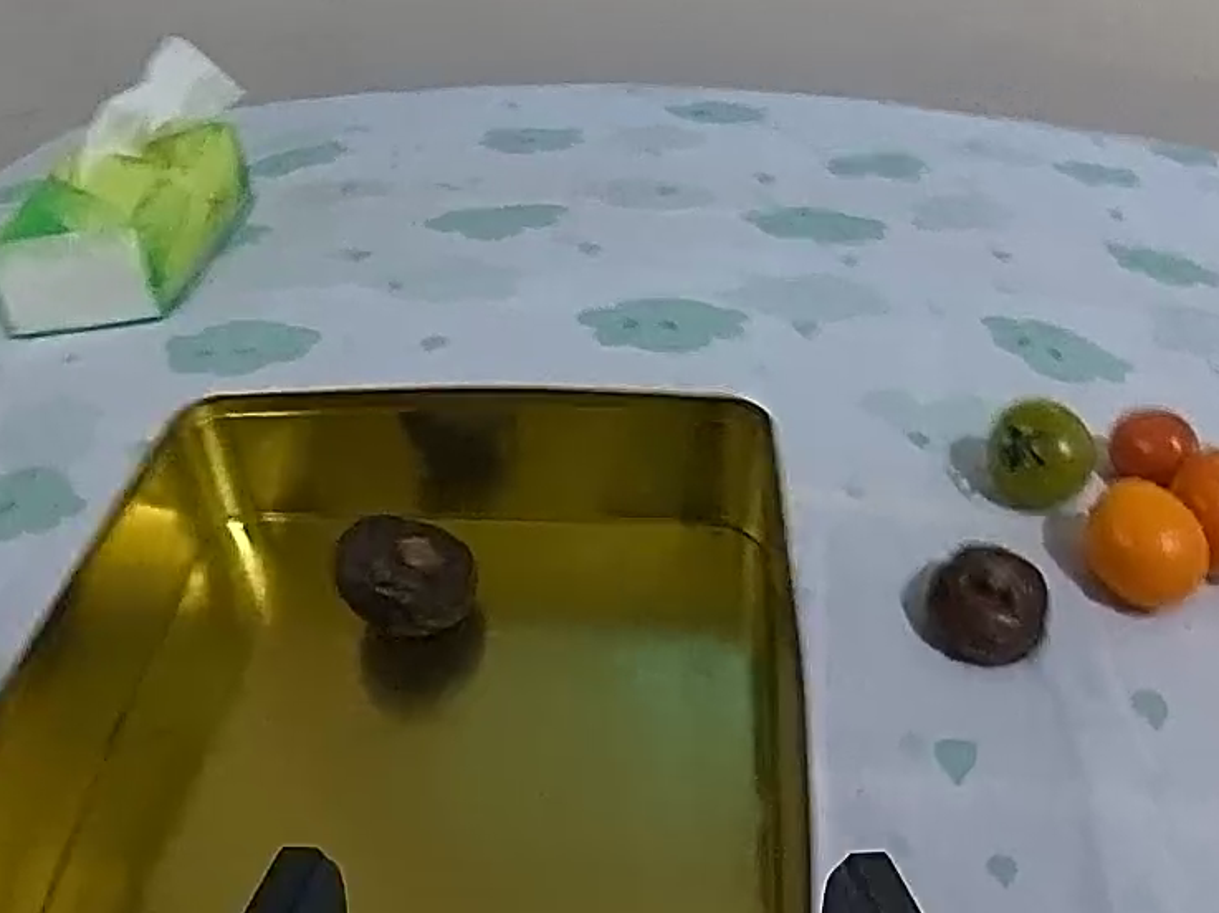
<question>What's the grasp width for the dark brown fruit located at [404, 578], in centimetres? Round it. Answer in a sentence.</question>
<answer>For the dark brown fruit located at [404, 578], the width is 4 cm.</answer>
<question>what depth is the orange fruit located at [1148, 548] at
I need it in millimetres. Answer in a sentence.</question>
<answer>Seen from the camera, the orange fruit located at [1148, 548] lies at a depth of 263 mm.</answer>
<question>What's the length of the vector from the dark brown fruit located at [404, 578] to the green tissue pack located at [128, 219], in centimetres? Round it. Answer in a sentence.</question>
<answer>In the real scene, the dark brown fruit located at [404, 578] and the green tissue pack located at [128, 219] are separated by 27 cm, point to point.</answer>
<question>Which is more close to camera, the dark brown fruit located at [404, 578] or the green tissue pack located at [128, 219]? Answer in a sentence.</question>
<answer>For the dark brown fruit located at [404, 578] versus the green tissue pack located at [128, 219], closer to the camera is the dark brown fruit.</answer>
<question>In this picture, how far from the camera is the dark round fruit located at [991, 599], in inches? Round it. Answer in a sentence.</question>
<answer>From where the picture was taken, the dark round fruit located at [991, 599] is about 10 in away.</answer>
